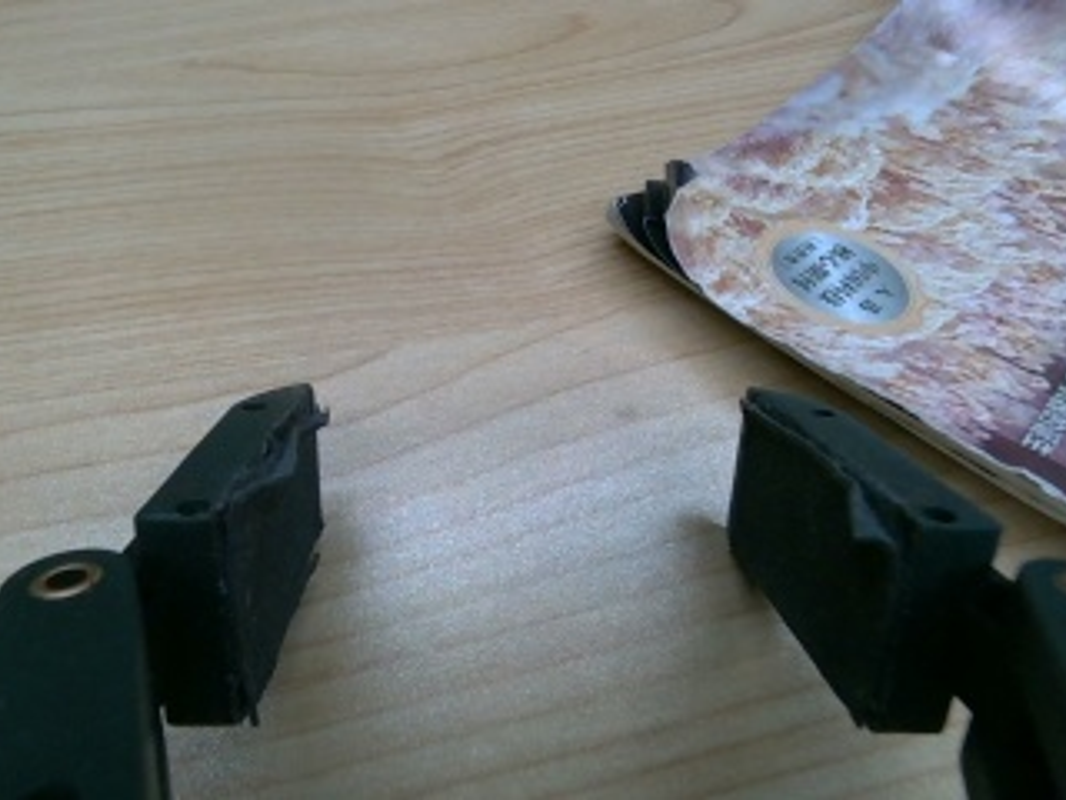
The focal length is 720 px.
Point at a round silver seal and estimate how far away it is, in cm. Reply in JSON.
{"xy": [837, 275], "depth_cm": 13.2}
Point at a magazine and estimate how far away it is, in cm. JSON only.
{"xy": [921, 225], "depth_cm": 13.9}
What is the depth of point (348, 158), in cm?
15.1
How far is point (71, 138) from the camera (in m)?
0.155
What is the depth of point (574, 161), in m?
0.150
